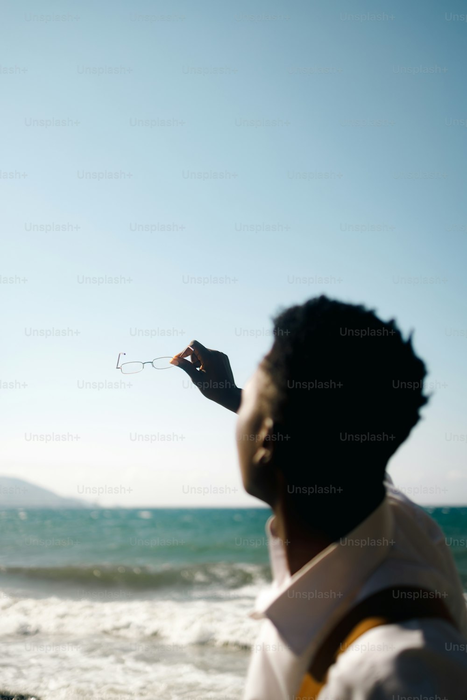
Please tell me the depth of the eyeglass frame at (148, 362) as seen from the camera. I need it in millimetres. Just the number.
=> 1137
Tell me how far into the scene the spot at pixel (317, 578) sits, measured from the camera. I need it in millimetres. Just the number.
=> 509
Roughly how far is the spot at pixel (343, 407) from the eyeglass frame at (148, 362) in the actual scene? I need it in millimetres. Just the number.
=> 654
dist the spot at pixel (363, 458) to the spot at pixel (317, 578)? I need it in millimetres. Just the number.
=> 90
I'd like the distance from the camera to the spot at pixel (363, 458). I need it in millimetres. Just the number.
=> 520
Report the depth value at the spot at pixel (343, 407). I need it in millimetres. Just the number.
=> 519
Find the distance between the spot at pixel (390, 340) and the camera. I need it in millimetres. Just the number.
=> 534
